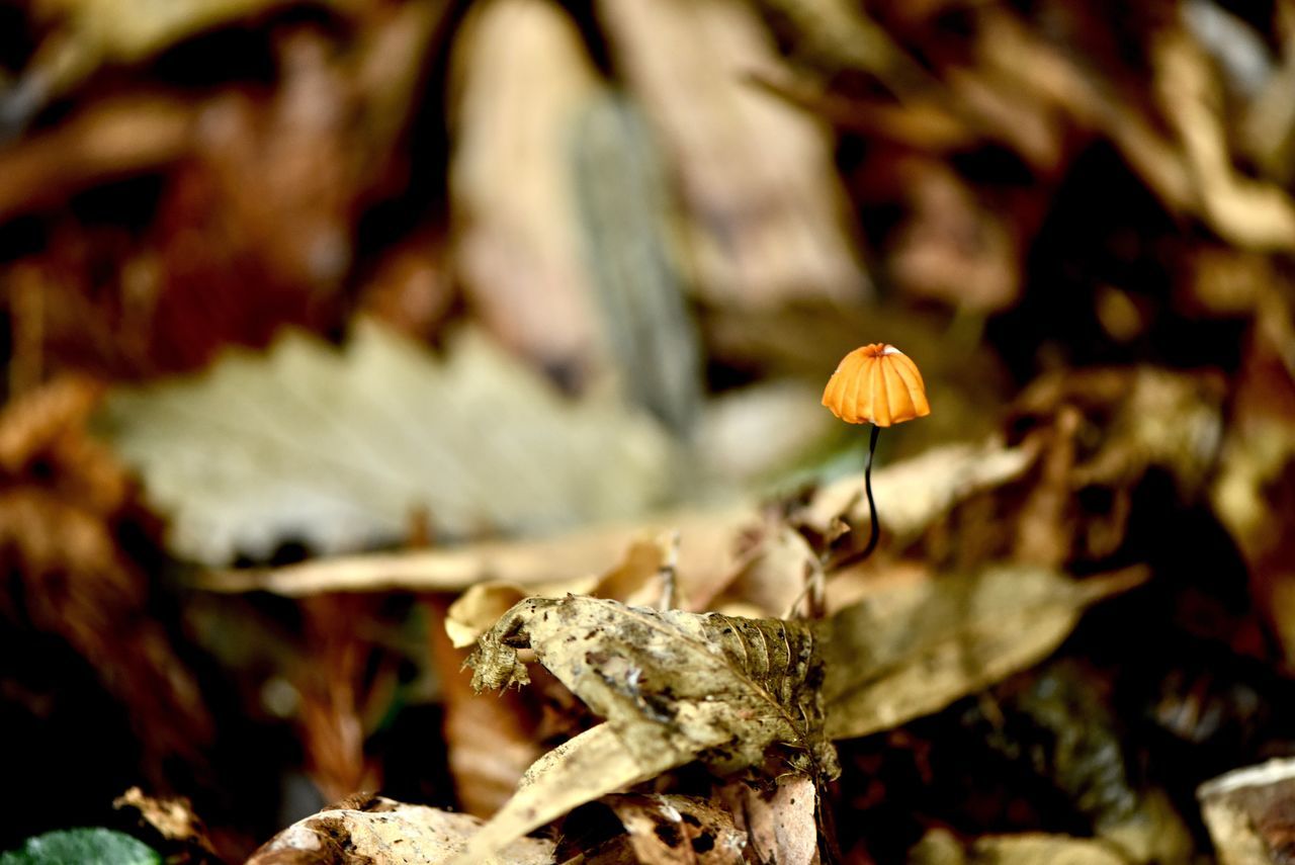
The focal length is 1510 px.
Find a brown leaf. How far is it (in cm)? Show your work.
Pixel: (947, 639)
Edges: (823, 687), (1138, 570)
Apparent size = sqrt((1138 - 823)^2 + (687 - 570)^2) = 336 px
Physical size ≈ 3.7 cm
Depth = focal length * physical size / apparent size = 1510 * 3.7 / 336 = 16.6 cm
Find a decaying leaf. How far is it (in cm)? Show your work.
Pixel: (698, 536)
Edges: (206, 588), (1028, 465)
Apparent size = sqrt((1028 - 206)^2 + (588 - 465)^2) = 831 px
Physical size ≈ 10.7 cm
Depth = focal length * physical size / apparent size = 1510 * 10.7 / 831 = 19.4 cm
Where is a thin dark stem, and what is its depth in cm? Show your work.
Pixel: (870, 514)
Edges: (847, 566), (881, 428)
Apparent size = sqrt((881 - 847)^2 + (566 - 428)^2) = 142 px
Physical size ≈ 1.6 cm
Depth = focal length * physical size / apparent size = 1510 * 1.6 / 142 = 17.0 cm
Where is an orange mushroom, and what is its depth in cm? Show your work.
Pixel: (874, 404)
Edges: (866, 557), (879, 342)
Apparent size = sqrt((879 - 866)^2 + (557 - 342)^2) = 215 px
Physical size ≈ 2.1 cm
Depth = focal length * physical size / apparent size = 1510 * 2.1 / 215 = 14.7 cm
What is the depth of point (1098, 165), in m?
0.243
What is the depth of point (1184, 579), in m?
0.175
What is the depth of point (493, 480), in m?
0.234
